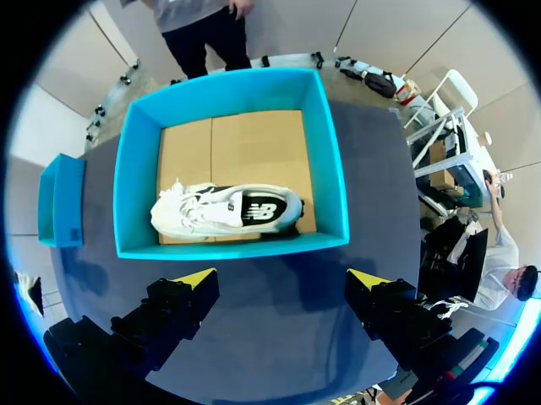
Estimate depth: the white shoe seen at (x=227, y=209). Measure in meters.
The camera is 0.252m from the white shoe seen at (x=227, y=209).
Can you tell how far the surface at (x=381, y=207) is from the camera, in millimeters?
Its depth is about 383mm.
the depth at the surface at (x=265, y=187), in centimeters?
The depth is 27.0cm.
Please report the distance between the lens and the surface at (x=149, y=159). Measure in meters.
Around 0.306m.
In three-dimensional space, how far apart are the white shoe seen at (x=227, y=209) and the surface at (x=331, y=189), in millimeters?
157mm or so.
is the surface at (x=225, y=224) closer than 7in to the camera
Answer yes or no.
no
